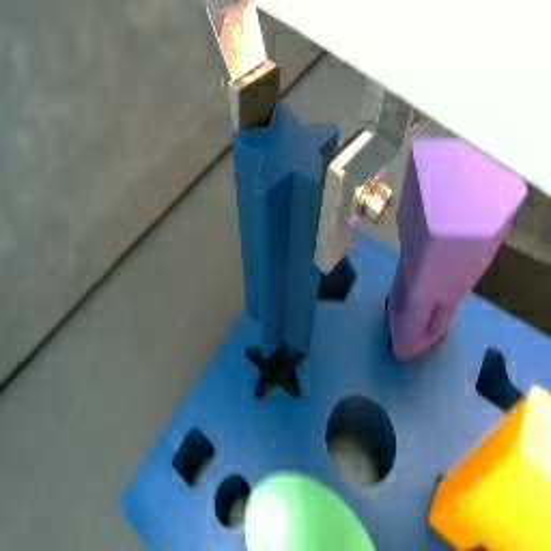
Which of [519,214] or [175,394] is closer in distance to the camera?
[175,394]

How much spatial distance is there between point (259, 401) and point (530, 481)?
0.148 meters

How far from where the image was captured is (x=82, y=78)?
13.34 inches

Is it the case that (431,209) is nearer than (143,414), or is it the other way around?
(431,209)

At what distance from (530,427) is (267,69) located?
136 millimetres

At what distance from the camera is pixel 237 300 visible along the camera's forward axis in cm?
32.5

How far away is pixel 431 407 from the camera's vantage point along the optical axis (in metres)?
0.214

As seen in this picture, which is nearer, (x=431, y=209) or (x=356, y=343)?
(x=431, y=209)

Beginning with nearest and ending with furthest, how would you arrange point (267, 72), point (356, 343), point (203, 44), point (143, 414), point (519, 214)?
point (267, 72) < point (356, 343) < point (143, 414) < point (519, 214) < point (203, 44)

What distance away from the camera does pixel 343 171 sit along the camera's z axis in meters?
0.109

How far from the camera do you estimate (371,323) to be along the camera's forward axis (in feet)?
0.802

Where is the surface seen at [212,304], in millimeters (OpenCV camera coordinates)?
(-55, 19, 325)

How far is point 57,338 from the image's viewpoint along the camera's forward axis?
0.321 m

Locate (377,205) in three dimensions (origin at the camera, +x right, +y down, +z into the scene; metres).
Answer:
(0.037, -0.018, 0.113)

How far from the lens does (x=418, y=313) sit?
0.196 metres

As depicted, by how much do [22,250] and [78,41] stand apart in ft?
0.547

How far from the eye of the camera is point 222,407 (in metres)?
0.225

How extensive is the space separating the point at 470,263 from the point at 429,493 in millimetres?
103

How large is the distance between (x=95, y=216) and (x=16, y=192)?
67mm

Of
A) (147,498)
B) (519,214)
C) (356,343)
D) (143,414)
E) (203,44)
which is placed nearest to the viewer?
(147,498)

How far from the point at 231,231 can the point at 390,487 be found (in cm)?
24.3

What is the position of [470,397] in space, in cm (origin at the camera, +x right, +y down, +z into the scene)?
(12.9, 5.7, 21.4)

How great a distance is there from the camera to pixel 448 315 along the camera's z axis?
21.5cm
